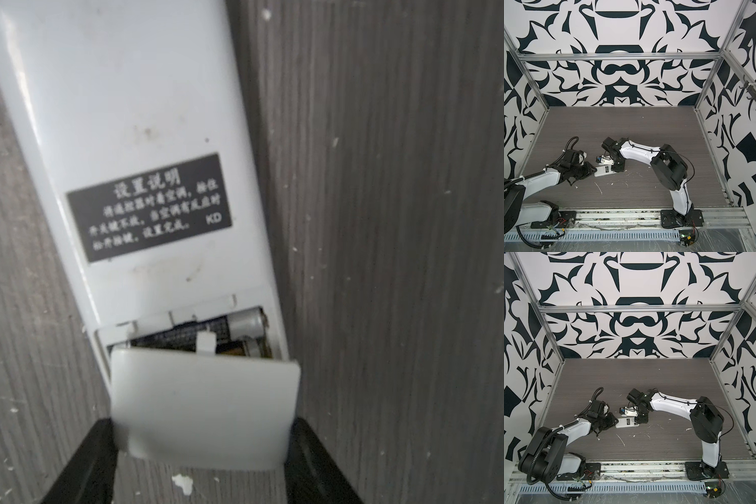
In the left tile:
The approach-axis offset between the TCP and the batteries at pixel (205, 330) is 0.01 metres.
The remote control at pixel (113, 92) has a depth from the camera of 0.08 metres.
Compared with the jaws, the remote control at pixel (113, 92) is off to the left.
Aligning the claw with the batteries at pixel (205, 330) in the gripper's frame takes 0.00 metres to the right and 0.03 metres up.
